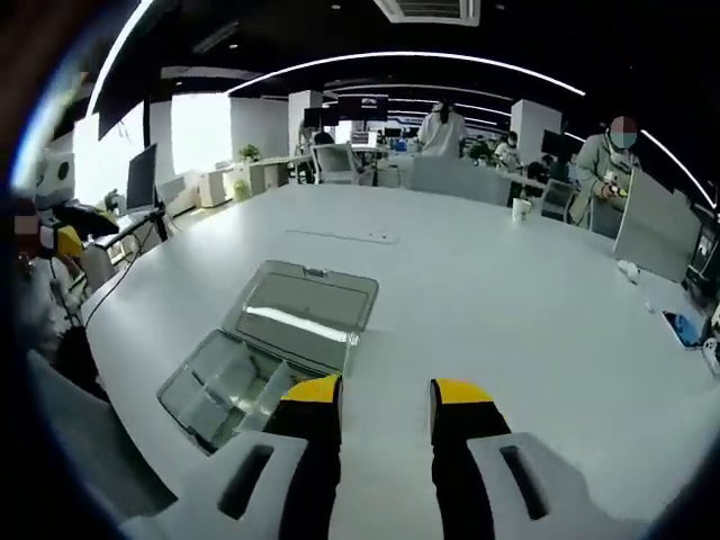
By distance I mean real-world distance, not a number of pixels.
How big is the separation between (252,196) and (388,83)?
4065mm

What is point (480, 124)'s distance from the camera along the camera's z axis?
15.674 feet

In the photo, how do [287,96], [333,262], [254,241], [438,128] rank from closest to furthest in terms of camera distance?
[333,262], [254,241], [438,128], [287,96]

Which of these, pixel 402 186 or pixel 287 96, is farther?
pixel 287 96

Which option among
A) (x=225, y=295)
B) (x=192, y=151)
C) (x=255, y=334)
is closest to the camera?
(x=255, y=334)

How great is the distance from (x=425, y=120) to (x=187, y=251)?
2.388 meters

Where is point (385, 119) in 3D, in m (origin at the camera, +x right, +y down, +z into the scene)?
(0.092, -1.846, 2.410)

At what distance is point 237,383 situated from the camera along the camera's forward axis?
7.69 inches

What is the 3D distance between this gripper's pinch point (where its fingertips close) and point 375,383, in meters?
0.123

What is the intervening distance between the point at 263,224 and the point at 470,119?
6287 mm

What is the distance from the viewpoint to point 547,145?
2485 mm

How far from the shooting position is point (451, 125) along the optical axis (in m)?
1.928

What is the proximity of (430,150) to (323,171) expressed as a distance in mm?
1118

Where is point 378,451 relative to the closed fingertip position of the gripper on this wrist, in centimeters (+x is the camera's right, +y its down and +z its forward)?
(-1.1, 10.1, 3.9)

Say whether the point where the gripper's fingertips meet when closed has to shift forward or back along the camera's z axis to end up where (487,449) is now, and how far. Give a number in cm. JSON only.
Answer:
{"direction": "back", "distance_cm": 7.8}

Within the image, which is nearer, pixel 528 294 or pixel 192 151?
pixel 528 294

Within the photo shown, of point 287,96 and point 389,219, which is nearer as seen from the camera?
point 389,219

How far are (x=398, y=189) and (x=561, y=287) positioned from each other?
2.843 feet

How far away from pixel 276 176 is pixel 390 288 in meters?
4.408

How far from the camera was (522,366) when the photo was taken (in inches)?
9.53

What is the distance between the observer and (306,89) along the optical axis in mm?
4475

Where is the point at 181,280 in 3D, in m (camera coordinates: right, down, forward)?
(-0.414, 0.014, 0.374)

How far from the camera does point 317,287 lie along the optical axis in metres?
0.268

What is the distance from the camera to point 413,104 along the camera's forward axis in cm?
496.5

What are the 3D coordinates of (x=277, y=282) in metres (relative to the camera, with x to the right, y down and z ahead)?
(-0.124, 0.011, 0.275)

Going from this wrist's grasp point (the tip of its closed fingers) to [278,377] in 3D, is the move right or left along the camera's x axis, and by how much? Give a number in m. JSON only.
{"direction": "left", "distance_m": 0.097}

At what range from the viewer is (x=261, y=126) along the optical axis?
173.87 inches
